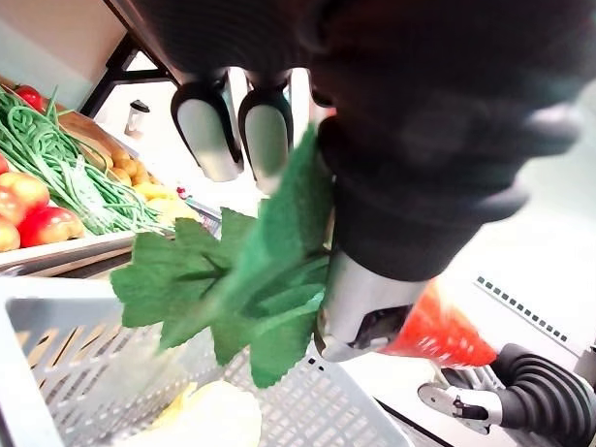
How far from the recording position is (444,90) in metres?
0.048

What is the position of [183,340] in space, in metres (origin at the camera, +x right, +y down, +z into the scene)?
(-0.042, 0.043, 0.107)

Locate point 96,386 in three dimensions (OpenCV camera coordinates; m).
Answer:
(-0.120, 0.097, 0.175)

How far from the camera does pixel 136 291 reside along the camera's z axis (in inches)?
4.41

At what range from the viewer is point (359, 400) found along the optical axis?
11.35 inches

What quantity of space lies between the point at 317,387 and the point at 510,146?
305 mm

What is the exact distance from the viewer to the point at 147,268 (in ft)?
0.370

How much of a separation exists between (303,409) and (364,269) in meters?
0.278

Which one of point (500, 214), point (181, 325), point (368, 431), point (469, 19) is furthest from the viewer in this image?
point (368, 431)

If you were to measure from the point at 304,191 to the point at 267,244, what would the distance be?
0.022 m

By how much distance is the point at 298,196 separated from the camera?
0.090 metres

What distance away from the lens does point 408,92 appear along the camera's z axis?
51mm

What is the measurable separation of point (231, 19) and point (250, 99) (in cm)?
5.2

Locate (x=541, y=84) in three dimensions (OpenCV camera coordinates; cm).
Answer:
(3.9, -2.2, 4.6)

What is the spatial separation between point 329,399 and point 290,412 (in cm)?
4.2

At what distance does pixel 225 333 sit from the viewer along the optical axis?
0.362 ft

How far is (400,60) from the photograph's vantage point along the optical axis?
49 millimetres

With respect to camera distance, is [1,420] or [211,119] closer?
[1,420]

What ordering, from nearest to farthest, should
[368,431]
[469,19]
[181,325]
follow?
[469,19]
[181,325]
[368,431]

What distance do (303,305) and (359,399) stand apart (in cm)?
23.4

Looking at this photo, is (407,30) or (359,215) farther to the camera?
(359,215)

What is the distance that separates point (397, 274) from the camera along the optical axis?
78mm
